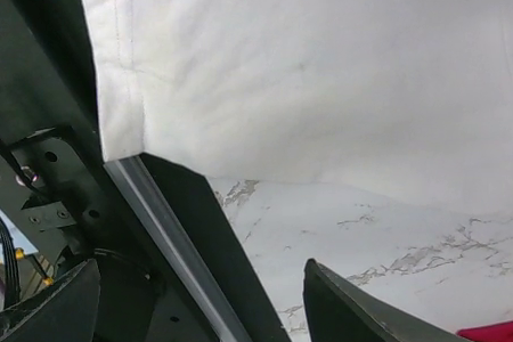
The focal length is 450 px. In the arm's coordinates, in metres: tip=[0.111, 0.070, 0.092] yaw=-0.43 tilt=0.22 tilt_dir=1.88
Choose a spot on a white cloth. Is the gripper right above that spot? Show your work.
White cloth: at (398, 70)
Going straight down, the gripper lands at: (227, 141)
Offset right in the picture: about 0.068 m
Offset up in the picture: about 0.041 m
Picture right, in the arm's axes = (cos(yaw), sin(yaw)) = (cos(-0.43), sin(-0.43)) = (0.909, -0.417)
Picture up, in the arm's axes = (-sin(yaw), cos(yaw)) = (0.417, 0.909)
Move = offset right * picture right + offset up * picture up = 0.068 * (0.909, -0.417) + 0.041 * (0.417, 0.909) = (0.079, 0.009) m
New position = tip + move = (0.111, 0.070) + (0.079, 0.009) = (0.190, 0.079) m
Distance to move = sqrt(0.079^2 + 0.009^2) = 0.080 m
Lined up (within 0.02 m)? 0.080 >= 0.02, so no
